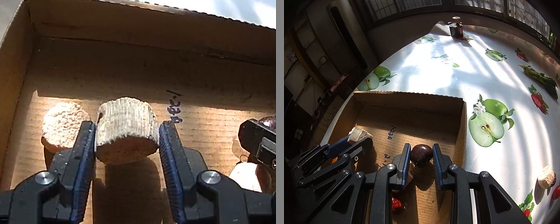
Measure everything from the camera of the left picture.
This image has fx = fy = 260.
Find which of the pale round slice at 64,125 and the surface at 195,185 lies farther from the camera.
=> The pale round slice at 64,125
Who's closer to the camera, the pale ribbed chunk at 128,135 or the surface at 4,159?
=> The pale ribbed chunk at 128,135
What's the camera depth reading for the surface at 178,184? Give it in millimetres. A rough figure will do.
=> 84 mm
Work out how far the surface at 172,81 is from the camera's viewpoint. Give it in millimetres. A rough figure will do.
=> 168 mm
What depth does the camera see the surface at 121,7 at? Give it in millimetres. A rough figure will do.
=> 145 mm
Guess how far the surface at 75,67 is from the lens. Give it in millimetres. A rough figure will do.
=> 160 mm
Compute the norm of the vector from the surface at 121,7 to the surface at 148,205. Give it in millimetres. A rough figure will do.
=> 116 mm
